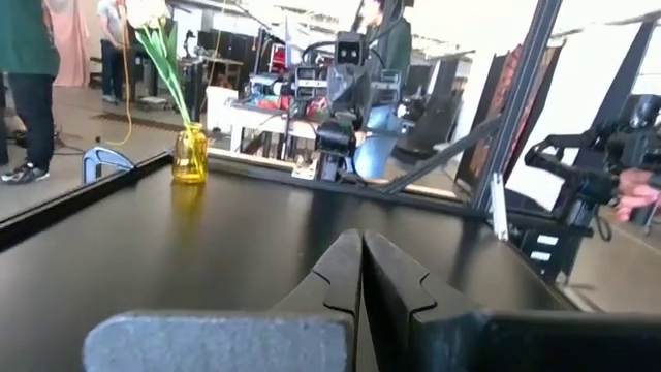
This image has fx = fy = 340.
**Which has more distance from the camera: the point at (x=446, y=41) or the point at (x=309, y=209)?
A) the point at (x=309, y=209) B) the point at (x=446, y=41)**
B) the point at (x=446, y=41)

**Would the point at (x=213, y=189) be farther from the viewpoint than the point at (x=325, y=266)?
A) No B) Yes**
B) Yes

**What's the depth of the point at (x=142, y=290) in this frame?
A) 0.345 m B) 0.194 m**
A) 0.345 m

